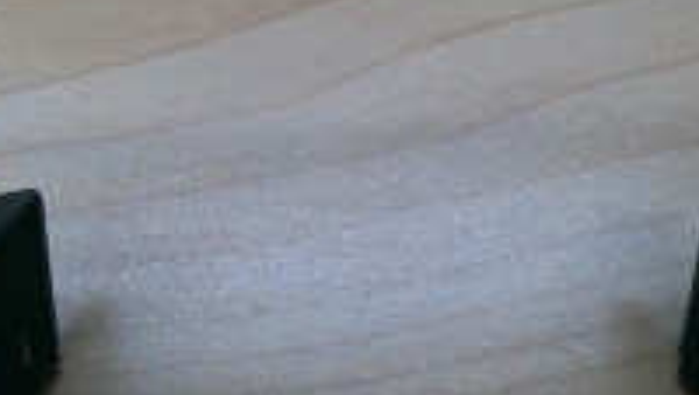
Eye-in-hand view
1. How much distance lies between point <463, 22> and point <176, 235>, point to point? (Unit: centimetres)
5.9 centimetres
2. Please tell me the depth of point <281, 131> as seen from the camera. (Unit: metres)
0.115 metres
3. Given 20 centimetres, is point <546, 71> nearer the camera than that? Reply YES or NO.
YES
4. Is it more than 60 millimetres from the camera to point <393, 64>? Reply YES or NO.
YES
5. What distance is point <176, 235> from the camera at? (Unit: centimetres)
10.7 centimetres
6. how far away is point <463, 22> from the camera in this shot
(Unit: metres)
0.127 metres
